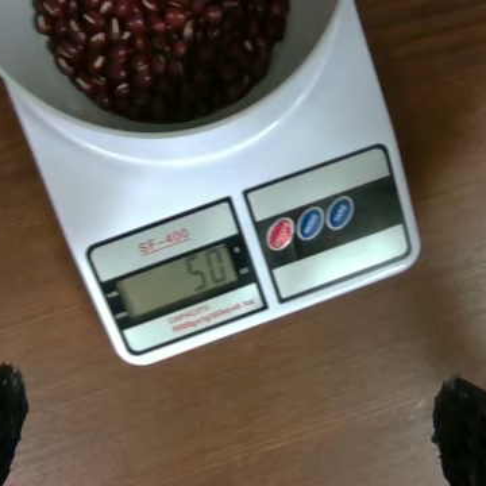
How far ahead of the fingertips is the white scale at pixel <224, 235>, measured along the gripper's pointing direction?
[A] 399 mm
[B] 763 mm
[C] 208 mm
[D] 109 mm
[D]
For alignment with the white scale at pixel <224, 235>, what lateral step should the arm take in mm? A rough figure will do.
left by 6 mm
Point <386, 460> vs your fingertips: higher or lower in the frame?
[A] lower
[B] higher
[A]
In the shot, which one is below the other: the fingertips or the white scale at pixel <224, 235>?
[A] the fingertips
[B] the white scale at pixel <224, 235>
[A]
